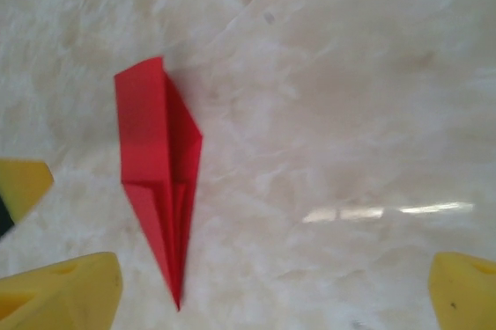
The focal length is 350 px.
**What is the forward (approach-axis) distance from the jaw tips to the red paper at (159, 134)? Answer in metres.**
0.173

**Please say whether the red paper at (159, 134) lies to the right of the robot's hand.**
no

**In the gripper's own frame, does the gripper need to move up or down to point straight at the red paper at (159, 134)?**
down

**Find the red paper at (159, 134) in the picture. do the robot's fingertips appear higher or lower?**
lower

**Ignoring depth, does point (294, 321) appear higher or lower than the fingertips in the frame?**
lower

